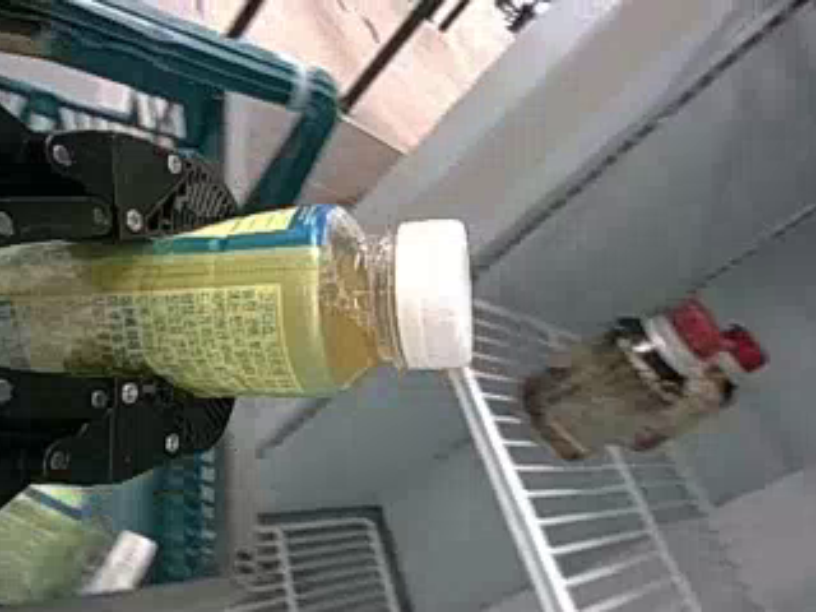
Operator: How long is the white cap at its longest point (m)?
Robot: 0.04
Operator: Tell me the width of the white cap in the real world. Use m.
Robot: 0.02
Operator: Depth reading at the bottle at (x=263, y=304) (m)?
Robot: 0.14
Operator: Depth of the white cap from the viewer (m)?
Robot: 0.14
